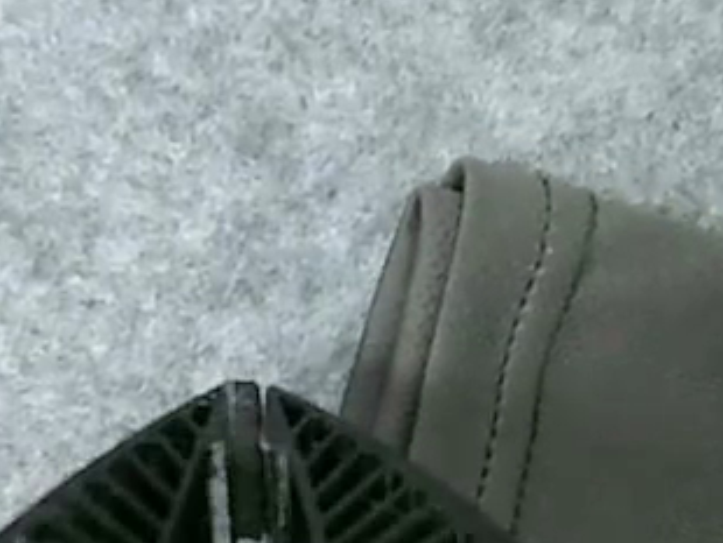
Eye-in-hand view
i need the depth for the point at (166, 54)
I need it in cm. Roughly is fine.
It's about 14 cm away.
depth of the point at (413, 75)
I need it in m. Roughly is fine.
Looks like 0.14 m.
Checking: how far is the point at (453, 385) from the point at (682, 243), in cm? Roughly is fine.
Approximately 4 cm.
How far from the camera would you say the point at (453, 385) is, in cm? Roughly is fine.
About 14 cm.
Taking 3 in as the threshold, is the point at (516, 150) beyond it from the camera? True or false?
true
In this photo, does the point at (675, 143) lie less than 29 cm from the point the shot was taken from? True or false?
true
